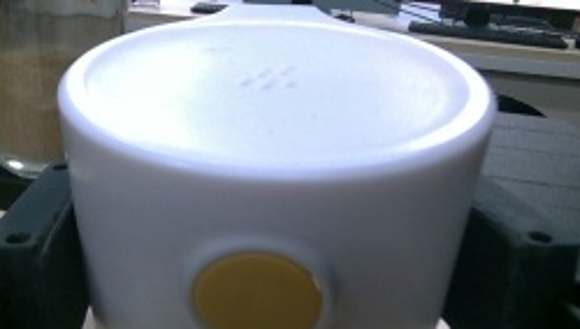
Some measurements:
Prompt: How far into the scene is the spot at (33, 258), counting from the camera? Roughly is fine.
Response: ~0.06 m

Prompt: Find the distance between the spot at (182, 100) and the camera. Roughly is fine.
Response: ~0.06 m

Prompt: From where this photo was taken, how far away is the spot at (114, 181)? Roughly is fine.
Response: ~0.06 m

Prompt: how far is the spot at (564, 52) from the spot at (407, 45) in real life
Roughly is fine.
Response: ~1.58 m

